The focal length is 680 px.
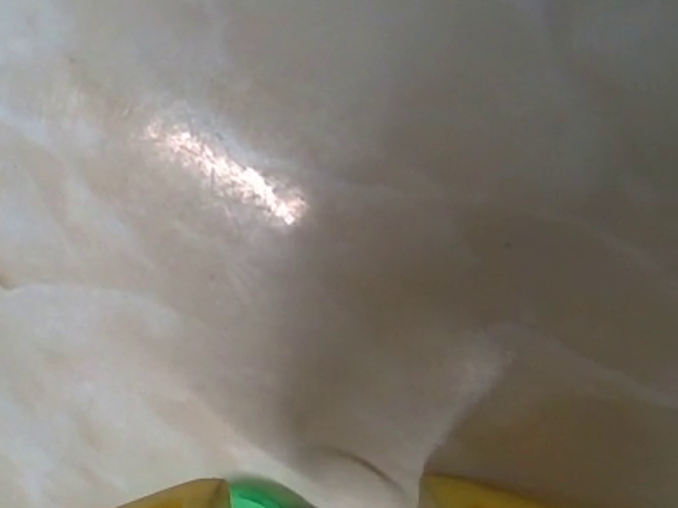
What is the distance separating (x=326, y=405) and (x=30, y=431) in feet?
0.212

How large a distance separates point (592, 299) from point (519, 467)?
25 millimetres

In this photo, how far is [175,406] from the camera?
0.103m

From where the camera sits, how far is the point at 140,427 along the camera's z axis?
4.27 inches

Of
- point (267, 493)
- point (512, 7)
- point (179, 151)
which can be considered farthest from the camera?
point (267, 493)

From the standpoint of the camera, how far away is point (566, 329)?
7.2cm

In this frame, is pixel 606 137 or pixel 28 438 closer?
pixel 606 137

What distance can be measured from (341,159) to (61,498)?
9.6 cm

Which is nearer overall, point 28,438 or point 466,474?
point 466,474

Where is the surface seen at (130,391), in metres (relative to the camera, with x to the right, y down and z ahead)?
(-0.033, 0.021, 0.105)

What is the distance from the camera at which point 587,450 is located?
0.078 m

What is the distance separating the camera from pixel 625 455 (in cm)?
7.7

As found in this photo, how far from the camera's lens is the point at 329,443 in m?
0.094

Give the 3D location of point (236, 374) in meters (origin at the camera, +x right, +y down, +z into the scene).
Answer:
(-0.014, 0.017, 0.094)

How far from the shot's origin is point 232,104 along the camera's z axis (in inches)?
2.96

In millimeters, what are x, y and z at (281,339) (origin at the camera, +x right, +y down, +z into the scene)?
(-8, 11, 88)

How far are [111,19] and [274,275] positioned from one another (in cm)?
3.5

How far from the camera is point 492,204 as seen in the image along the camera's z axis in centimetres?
6.9

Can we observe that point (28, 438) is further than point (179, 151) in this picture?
Yes

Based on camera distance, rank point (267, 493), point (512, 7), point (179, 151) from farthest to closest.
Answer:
point (267, 493) → point (179, 151) → point (512, 7)

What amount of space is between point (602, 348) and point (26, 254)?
80 millimetres

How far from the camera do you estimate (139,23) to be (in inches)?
2.95

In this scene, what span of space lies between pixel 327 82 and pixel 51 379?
74 millimetres
